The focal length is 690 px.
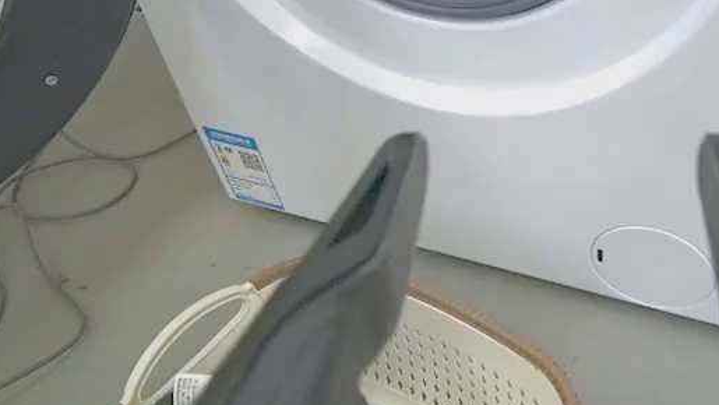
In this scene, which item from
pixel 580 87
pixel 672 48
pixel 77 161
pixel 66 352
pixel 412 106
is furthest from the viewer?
pixel 77 161

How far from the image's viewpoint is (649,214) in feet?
1.78

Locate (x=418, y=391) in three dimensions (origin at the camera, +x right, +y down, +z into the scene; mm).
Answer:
(53, 165, 632)

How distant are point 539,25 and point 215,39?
320mm

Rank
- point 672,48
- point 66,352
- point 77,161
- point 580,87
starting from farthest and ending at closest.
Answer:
point 77,161 → point 66,352 → point 580,87 → point 672,48

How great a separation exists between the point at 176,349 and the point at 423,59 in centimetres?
28.6

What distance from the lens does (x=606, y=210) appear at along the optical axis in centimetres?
56.7

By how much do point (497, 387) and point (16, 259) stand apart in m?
0.63

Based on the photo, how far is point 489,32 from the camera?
0.52 metres

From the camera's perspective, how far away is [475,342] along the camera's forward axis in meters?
0.54

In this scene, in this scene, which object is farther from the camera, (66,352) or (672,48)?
(66,352)

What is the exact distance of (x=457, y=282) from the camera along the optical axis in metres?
0.75

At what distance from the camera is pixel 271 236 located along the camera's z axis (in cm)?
86.0

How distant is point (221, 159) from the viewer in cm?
82.0

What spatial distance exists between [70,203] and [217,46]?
0.41 metres

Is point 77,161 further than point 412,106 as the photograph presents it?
Yes

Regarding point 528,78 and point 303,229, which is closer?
point 528,78

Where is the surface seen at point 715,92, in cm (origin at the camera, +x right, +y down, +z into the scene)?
(24.1, -7.3, 42.7)

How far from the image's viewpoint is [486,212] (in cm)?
65.1

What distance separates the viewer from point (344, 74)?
24.25 inches

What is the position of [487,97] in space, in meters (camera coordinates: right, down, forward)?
(0.103, -0.086, 0.558)

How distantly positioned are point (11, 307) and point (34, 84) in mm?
389

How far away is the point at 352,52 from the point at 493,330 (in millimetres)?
268
